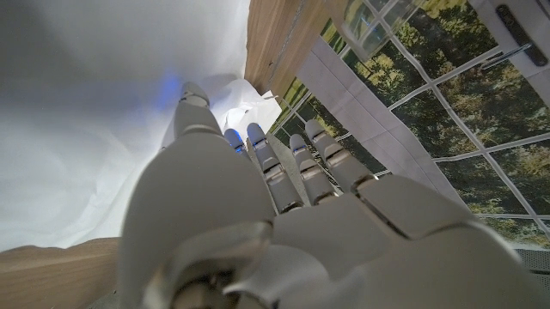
The spot at pixel 461,44 lies at roughly thirty-eight centimetres from the camera.
From the camera, the spot at pixel 422,58 is more distant than the spot at pixel 81,239 by twenty-eight centimetres.
In the real scene, the spot at pixel 461,44 and the spot at pixel 233,39 are separated by forty-eight centimetres, point to point.
The spot at pixel 474,108 and the spot at pixel 499,178 are twenty centimetres apart.
